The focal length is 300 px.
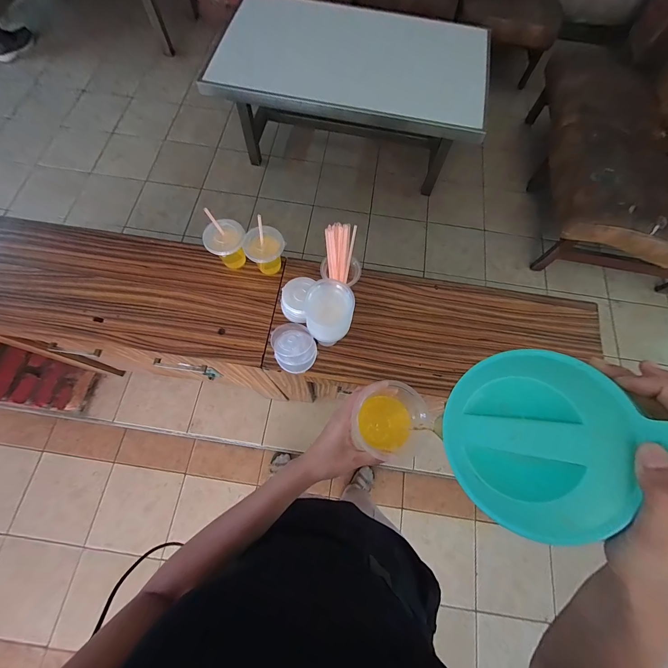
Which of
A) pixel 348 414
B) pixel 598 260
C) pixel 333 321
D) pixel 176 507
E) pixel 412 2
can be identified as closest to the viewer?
pixel 348 414

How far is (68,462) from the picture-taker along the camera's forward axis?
1.17 metres

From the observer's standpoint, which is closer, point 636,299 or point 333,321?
point 333,321

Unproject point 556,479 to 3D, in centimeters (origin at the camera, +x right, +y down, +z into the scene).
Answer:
(13.3, 8.7, 18.1)

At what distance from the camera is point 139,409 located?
46.83 inches

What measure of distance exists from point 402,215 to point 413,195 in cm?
15.0

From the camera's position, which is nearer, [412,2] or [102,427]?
[102,427]

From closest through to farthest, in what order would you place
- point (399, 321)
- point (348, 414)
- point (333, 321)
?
point (348, 414) < point (333, 321) < point (399, 321)

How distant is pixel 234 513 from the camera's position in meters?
0.35

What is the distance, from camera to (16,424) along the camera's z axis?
47.22 inches

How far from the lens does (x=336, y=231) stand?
0.62 meters

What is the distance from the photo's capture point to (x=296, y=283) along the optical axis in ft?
2.25

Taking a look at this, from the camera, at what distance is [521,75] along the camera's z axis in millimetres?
1775

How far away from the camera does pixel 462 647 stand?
1.01 m

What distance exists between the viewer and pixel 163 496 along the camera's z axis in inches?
45.84

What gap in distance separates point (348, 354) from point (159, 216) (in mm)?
1350

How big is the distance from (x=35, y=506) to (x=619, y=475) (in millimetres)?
1666

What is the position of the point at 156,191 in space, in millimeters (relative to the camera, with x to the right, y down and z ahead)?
(-859, -689, 1465)

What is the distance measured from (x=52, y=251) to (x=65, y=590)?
3.766 ft

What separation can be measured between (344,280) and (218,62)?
1.32m

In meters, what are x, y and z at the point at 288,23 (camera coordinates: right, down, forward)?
(-0.204, -1.398, 1.363)

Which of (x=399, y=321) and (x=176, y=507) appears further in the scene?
(x=176, y=507)

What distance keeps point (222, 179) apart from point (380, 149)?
34.67 inches
